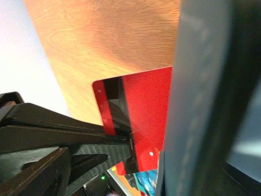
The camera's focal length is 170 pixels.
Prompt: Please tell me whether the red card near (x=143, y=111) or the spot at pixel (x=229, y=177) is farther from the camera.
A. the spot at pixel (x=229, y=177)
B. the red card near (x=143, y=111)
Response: B

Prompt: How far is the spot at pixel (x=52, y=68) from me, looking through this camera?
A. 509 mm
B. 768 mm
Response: A

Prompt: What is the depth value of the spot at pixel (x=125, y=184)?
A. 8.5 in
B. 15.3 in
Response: B

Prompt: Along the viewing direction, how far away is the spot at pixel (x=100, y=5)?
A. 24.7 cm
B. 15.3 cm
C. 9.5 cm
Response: B

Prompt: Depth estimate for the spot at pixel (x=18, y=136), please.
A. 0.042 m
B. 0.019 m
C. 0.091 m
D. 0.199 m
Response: C

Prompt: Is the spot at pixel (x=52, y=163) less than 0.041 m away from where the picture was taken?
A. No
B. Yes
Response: A

